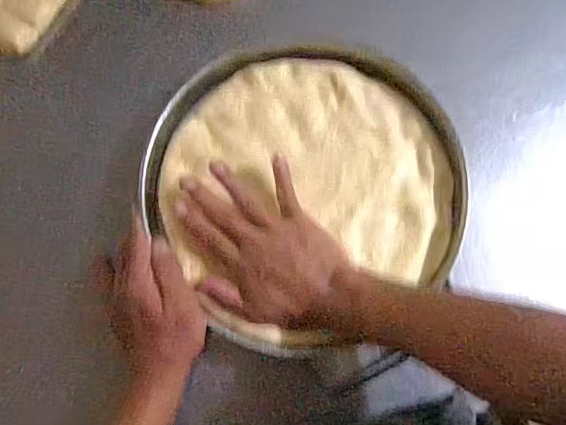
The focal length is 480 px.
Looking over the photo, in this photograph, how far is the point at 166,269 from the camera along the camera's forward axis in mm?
435

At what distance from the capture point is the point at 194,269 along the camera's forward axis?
0.464 metres

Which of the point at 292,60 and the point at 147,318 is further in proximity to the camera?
the point at 292,60

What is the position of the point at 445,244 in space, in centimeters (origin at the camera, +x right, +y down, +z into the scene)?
(16.1, 3.2, 47.4)

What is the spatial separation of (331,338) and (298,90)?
0.262 meters

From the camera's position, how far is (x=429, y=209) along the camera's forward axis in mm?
483

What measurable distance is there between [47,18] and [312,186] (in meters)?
0.362

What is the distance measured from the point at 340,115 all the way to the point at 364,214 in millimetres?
110

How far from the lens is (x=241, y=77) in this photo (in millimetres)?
518

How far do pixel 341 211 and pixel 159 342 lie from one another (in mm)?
215

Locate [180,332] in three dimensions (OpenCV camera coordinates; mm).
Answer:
(-89, 105, 418)

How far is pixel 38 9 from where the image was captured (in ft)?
1.792

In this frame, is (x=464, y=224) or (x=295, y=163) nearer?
(x=464, y=224)

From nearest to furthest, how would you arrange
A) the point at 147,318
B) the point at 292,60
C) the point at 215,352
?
the point at 147,318 → the point at 215,352 → the point at 292,60

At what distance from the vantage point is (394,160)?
497 mm

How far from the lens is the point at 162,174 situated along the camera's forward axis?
19.47 inches

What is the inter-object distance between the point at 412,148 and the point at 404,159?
14mm

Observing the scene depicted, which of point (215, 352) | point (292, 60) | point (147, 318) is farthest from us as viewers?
point (292, 60)

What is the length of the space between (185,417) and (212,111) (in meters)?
0.306

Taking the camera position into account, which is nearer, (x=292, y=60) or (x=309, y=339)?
(x=309, y=339)

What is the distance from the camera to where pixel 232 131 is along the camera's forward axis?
19.91 inches

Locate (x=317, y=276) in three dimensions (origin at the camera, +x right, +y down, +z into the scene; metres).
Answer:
(0.031, 0.057, 0.433)

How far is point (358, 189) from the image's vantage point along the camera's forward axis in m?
0.494
